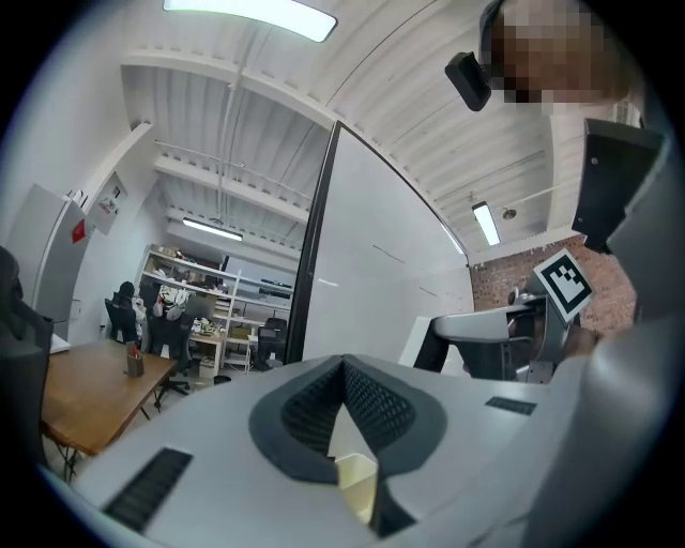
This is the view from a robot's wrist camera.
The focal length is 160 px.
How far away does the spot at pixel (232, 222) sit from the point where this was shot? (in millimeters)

Approx. 3341 mm.

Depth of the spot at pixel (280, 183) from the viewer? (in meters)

Approx. 2.271 m.

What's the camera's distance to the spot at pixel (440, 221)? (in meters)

Approx. 0.806 m.

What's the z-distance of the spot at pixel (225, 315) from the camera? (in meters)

Approx. 2.969 m.

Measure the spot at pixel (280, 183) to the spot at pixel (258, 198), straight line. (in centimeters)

Approx. 47.0 cm.

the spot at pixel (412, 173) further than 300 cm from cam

No.

